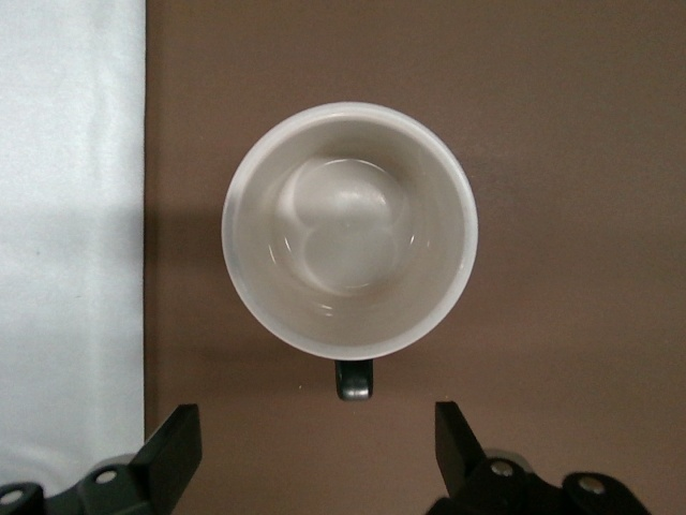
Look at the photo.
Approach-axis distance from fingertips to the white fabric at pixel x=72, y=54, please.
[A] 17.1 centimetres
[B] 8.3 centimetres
B
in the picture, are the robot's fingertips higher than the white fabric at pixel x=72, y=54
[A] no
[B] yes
A
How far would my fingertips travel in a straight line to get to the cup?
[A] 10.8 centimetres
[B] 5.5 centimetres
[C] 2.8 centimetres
A
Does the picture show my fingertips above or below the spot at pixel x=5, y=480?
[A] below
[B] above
B
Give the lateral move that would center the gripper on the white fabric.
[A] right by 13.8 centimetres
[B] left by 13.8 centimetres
B
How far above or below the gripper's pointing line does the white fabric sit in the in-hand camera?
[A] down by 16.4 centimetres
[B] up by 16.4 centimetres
B
